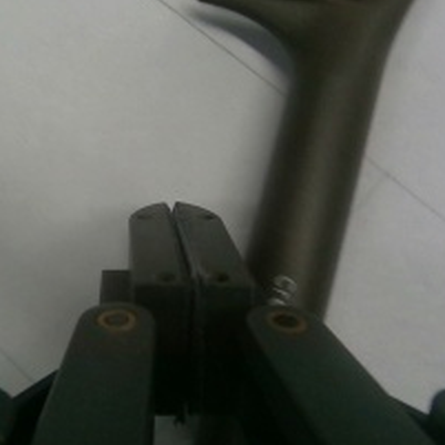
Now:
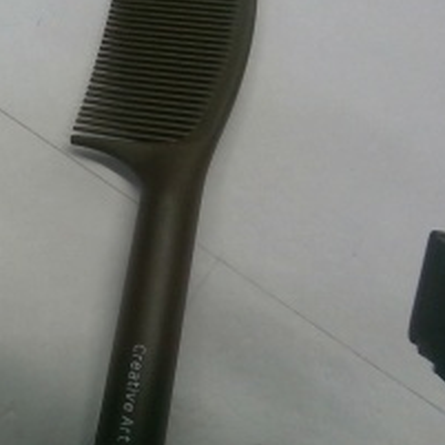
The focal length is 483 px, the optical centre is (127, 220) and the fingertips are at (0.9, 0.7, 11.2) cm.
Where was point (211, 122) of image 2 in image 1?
out of view
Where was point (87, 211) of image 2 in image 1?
[212, 97]
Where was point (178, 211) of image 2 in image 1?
[348, 97]
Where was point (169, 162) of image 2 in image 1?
[338, 32]
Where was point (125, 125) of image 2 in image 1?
out of view
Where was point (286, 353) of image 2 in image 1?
out of view
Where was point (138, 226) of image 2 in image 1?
[285, 121]
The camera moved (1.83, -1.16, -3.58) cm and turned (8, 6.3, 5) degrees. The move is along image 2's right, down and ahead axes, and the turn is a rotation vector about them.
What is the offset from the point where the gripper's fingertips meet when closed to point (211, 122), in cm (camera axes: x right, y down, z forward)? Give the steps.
Match in image 1: out of view, so can't triangulate
Depth: about 15.7 cm
Right of the camera = (x - centre x) * depth / focal length = (211 - 127) * 15.7 / 483 = 2.7 cm
Down from the camera = (y - centre y) * depth / focal length = (122 - 220) * 15.7 / 483 = -3.2 cm
Offset = (right, down, depth) - fingertips = (2.7, -3.2, 15.7) - (0.9, 0.7, 11.2) = (1.8, -3.9, 4.5) cm
Between the fingers? no
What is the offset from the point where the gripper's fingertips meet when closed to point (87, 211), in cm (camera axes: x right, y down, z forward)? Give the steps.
Match in image 1: (212, 97)
Lens distortion: small
Corrected for the turn = (212, 97) rotated by (-8, -6.3, -5) degrees = (149, 163)
Shift in x = 149 - 87 = 62 px
Pixels from centre = 149 - 127 = 22 px
Depth = (focal length * move right - pixels from centre * move ahead) / shift = (483 * 1.83 - 22 * (-3.58)) / 62 = (883.89 - (-78.76)) / 62 = 962.65 / 62 = 15.5 cm
Right of the camera = (x - centre x) * depth / focal length = (87 - 127) * 15.5 / 483 = -1.3 cm
Down from the camera = (y - centre y) * depth / focal length = (211 - 220) * 15.5 / 483 = -0.3 cm
Offset = (right, down, depth) - fingertips = (-1.3, -0.3, 15.5) - (0.9, 0.7, 11.2) = (-2.2, -1.0, 4.3) cm
Between the fingers? no
